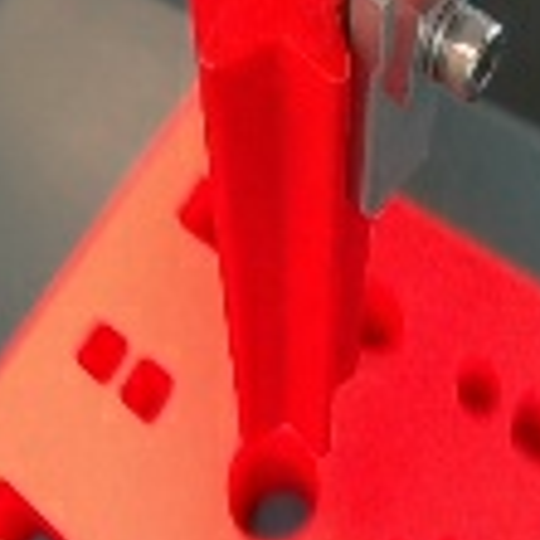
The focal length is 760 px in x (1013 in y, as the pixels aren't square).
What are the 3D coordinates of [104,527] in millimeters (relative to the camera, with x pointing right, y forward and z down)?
(-64, 295, 75)

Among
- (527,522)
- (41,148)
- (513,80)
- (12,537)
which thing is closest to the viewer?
(527,522)

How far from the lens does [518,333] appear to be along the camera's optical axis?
12.47 inches

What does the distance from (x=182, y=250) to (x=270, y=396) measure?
0.556 ft

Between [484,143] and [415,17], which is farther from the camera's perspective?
[484,143]

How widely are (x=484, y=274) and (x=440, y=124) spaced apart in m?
0.122

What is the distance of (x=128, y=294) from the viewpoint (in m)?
0.339

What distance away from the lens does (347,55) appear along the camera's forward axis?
0.383 ft

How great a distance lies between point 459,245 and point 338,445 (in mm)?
90

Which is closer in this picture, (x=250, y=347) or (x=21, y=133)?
(x=250, y=347)

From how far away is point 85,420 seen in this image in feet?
1.030

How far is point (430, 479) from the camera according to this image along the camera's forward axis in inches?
11.55

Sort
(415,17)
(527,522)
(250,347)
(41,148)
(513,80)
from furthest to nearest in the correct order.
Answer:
1. (41,148)
2. (513,80)
3. (527,522)
4. (250,347)
5. (415,17)

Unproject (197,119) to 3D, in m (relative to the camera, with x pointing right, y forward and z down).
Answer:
(-0.036, 0.380, -0.057)

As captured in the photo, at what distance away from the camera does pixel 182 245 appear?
0.347m

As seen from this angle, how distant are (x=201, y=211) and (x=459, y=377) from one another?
13.5 cm

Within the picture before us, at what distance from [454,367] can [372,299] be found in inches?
1.79

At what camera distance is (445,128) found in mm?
432

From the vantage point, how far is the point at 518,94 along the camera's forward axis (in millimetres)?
415

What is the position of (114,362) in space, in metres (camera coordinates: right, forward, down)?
(-0.070, 0.343, 0.031)

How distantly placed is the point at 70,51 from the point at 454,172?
244mm

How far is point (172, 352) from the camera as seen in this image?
324 mm

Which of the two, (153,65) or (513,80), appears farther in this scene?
(153,65)
